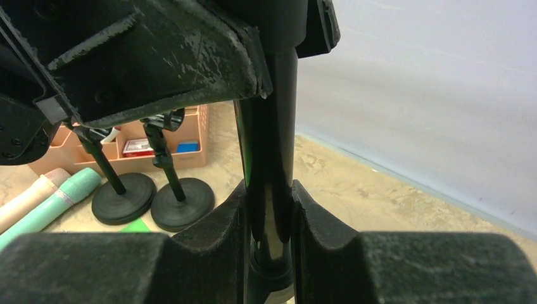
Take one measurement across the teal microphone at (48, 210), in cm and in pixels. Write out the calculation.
Actual span ~ 3.5 cm
Endpoints: (42, 202), (54, 219)
Span in the image = sqrt((54 - 42)**2 + (219 - 202)**2) = 21 px
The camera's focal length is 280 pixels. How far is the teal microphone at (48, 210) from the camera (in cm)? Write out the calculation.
Distance = focal length * actual span / span in the image = 280 * 3.5 / 21 = 46.7 cm
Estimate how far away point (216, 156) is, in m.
0.59
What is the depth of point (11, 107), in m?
0.16
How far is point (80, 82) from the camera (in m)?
0.09
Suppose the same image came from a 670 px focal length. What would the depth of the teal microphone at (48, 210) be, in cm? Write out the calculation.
Distance = focal length * actual span / span in the image = 670 * 3.5 / 21 = 111.7 cm
